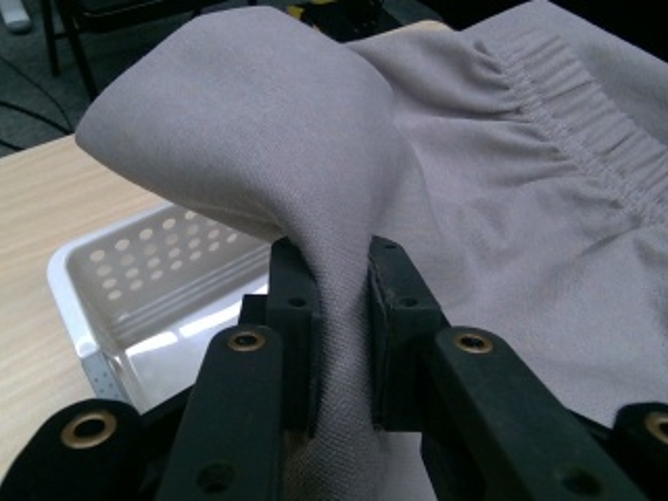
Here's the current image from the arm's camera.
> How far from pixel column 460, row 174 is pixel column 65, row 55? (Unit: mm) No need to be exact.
1625
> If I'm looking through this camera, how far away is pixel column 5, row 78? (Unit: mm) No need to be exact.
1286
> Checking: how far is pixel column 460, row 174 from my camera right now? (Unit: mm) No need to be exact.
175
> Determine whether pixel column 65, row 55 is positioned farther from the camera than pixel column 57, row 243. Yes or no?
Yes.
